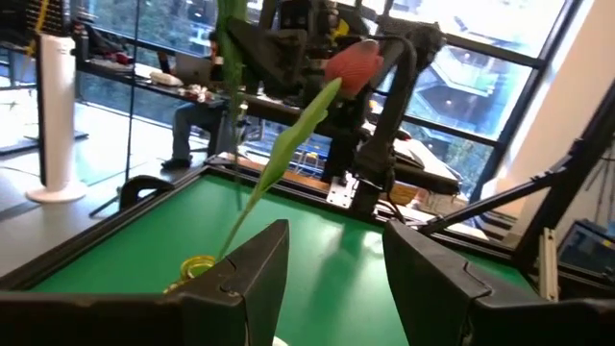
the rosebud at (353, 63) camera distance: 1 foot
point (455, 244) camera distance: 2 feet
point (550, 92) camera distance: 9 feet
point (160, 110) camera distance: 11 feet
